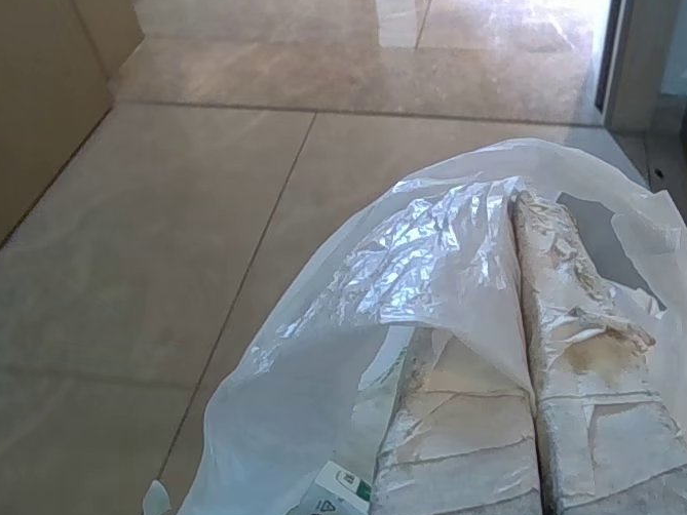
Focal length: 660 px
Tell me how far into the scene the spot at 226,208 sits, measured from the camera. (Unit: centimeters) 112.6 centimeters
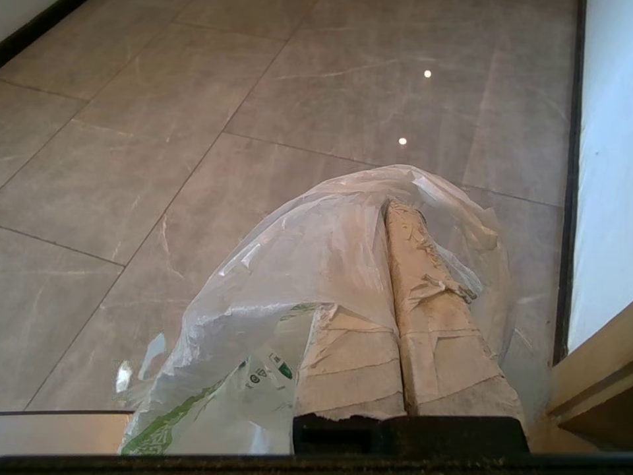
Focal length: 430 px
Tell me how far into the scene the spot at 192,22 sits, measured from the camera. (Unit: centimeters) 138.4 centimeters
